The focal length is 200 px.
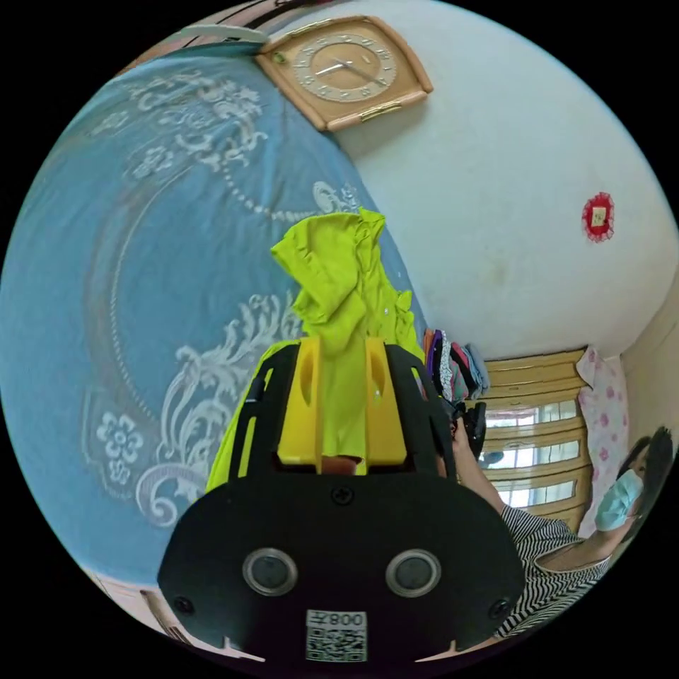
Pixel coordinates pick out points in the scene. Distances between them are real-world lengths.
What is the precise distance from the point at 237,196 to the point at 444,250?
0.964m

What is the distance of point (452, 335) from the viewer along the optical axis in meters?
1.562

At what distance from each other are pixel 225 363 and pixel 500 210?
3.540 feet

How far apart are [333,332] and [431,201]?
75.9 cm

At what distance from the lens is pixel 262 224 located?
0.249 meters

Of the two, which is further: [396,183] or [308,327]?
[396,183]

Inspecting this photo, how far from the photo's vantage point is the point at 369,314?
516 millimetres

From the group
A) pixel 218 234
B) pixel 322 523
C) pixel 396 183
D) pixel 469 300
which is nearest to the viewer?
pixel 322 523

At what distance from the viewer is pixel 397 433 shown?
0.227ft

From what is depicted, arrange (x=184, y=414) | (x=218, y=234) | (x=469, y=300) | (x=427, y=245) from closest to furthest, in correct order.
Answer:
(x=184, y=414) < (x=218, y=234) < (x=427, y=245) < (x=469, y=300)

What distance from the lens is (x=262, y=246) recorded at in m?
0.251

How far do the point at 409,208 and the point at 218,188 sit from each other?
791 millimetres

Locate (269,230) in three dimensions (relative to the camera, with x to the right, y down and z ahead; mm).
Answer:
(-113, -177, 262)

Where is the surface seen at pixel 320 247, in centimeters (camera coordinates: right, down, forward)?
(-4.4, -18.7, 35.0)

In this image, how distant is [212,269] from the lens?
188 mm

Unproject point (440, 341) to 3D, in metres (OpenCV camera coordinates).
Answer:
(0.630, -0.029, 1.191)

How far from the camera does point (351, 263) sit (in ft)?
1.301

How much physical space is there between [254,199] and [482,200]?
875 millimetres

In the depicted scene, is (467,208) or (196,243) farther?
(467,208)

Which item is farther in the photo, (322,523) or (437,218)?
(437,218)

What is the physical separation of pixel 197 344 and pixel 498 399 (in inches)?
89.34

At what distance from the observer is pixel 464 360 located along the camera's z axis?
5.182 ft

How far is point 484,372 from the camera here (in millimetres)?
1452
